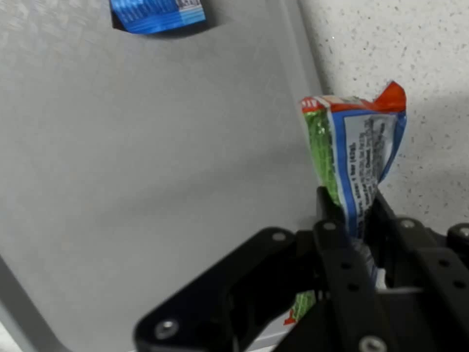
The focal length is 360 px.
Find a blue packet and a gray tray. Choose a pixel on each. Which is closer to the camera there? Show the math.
Blue packet: pixel (149, 16), depth ~ 21.3 cm
Gray tray: pixel (138, 154), depth ~ 26.6 cm
Depths: 21.3 < 26.6
Answer: blue packet
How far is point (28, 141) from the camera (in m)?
0.260
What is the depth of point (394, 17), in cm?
24.0
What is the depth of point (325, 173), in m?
0.146
